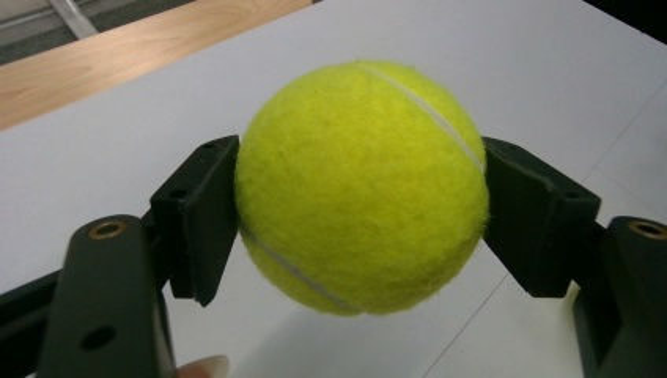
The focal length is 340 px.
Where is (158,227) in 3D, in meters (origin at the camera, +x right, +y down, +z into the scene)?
(-0.040, 0.009, 0.077)

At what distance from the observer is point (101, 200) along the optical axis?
22.0 cm

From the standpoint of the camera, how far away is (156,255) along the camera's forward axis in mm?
76

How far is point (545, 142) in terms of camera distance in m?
0.29

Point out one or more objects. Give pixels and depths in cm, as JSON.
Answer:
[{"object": "yellow tennis ball", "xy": [362, 181], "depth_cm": 7.6}]

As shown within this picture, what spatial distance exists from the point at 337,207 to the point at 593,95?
37.6 centimetres

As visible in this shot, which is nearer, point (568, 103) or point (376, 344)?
point (376, 344)

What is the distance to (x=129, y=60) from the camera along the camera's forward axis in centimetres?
32.1

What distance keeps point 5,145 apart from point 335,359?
0.868ft

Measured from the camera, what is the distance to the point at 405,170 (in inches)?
3.01

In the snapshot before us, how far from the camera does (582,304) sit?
74mm

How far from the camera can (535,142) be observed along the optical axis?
29.0 cm

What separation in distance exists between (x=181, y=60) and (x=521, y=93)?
31.4cm

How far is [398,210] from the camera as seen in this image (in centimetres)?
7.7

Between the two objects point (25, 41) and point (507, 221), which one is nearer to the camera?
point (507, 221)

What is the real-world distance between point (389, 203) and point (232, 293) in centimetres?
15.2

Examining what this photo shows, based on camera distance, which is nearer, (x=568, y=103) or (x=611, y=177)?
(x=611, y=177)

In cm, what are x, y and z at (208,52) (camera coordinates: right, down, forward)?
(-11.3, -12.4, 30.8)
